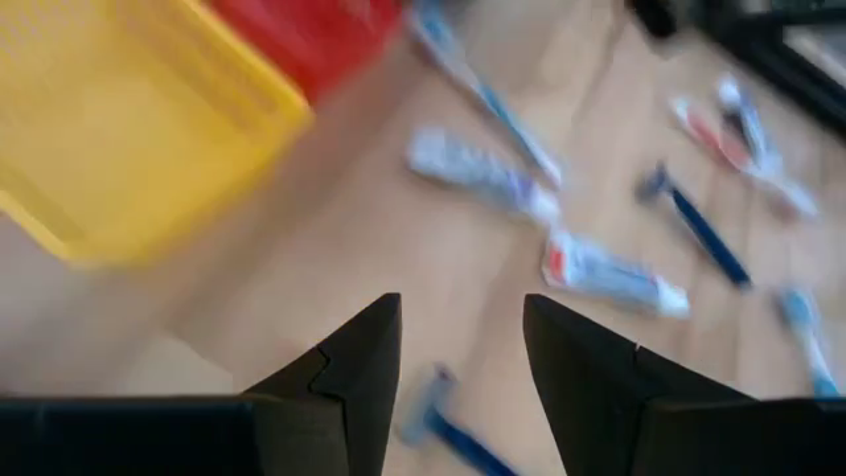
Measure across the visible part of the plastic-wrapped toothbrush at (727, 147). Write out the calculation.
Real span ≈ 16.7 cm
Edges: (671, 107), (817, 210)
Span in pixels = √((817 - 671)² + (210 - 107)²) = 179 px
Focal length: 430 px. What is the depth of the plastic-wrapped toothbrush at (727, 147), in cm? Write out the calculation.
Distance = focal length × real span / span in pixels = 430 × 16.7 / 179 = 40.1 cm
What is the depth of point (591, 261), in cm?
27.7
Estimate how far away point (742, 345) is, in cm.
31.2
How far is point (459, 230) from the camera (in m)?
0.270
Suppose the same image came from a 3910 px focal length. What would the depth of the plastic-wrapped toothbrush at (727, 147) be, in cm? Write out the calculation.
Distance = focal length × real span / span in pixels = 3910 × 16.7 / 179 = 364.8 cm
